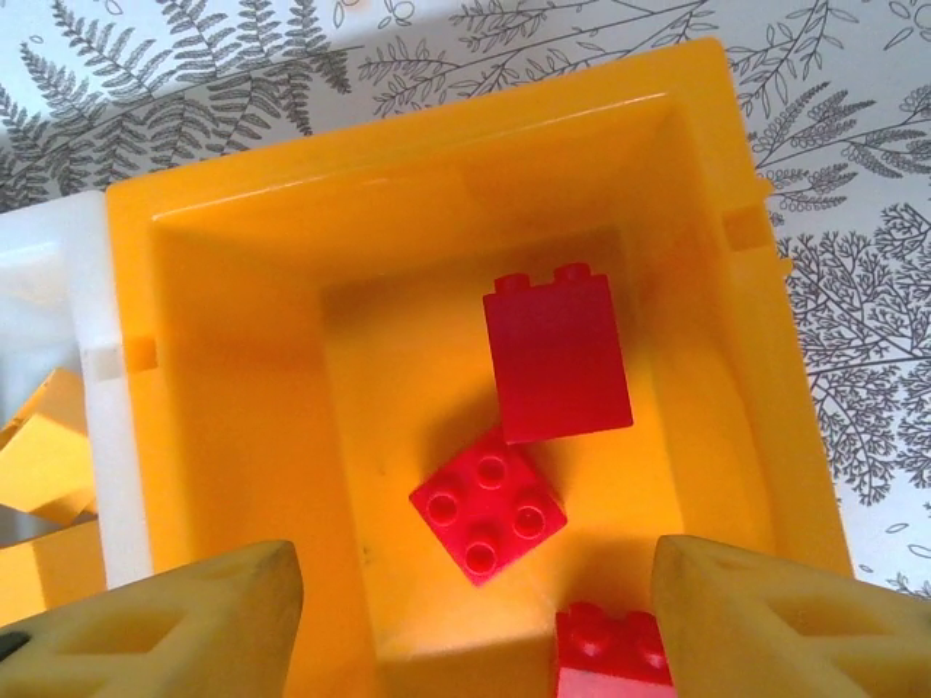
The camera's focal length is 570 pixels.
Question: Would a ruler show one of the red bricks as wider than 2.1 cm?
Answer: yes

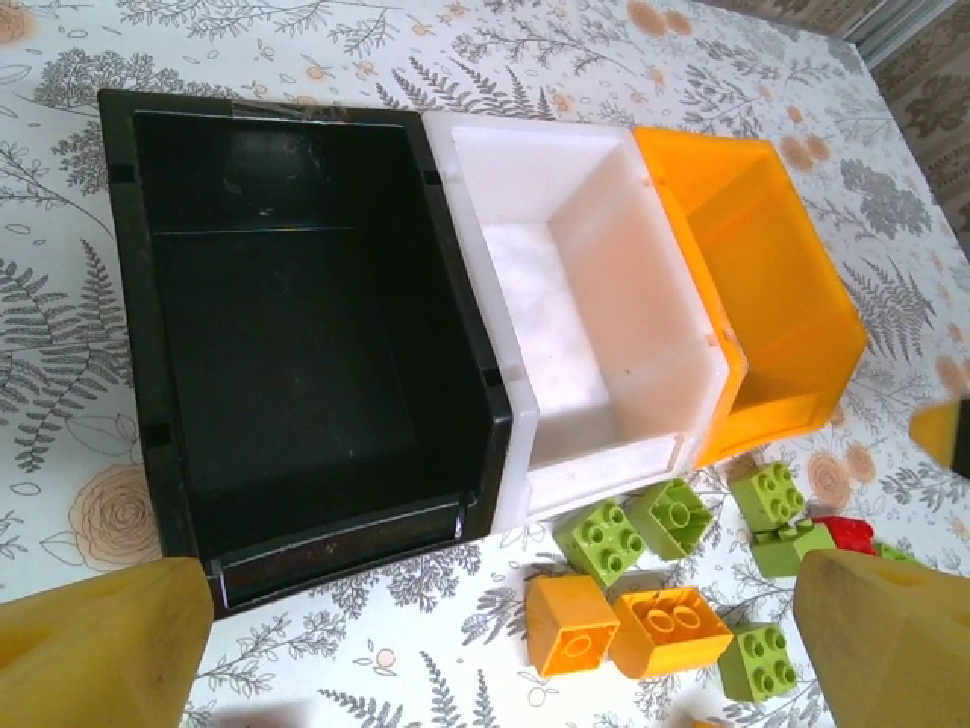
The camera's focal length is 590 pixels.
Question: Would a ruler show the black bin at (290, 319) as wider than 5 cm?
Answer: yes

